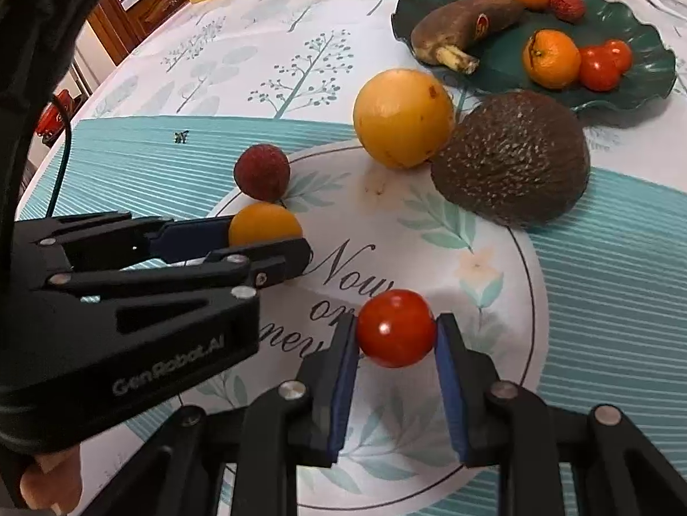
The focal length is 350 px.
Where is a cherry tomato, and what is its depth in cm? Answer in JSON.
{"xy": [396, 334], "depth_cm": 10.6}
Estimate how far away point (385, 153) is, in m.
0.175
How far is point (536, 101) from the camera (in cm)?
13.2
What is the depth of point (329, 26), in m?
0.302
